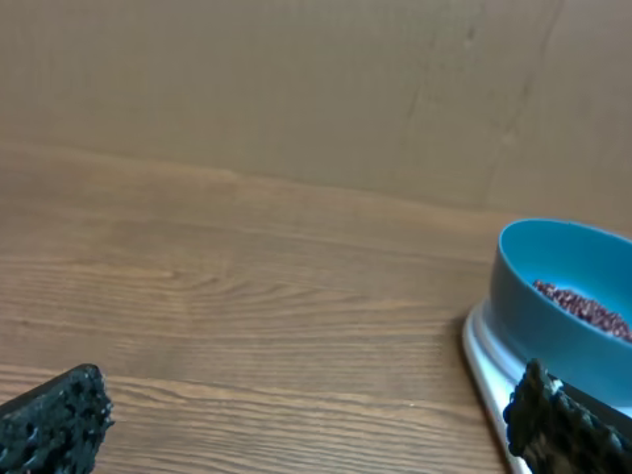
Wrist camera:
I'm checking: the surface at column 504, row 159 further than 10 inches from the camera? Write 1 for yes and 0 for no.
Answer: 1
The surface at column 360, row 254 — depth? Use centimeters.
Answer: 47.2 centimeters.
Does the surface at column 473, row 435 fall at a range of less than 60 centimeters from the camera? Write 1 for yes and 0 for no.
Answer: 1
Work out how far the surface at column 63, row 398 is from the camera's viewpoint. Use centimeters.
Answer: 8.0 centimeters.
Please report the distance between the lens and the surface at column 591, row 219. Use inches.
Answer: 26.4 inches.
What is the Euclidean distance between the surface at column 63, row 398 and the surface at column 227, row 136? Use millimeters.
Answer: 542 millimeters.
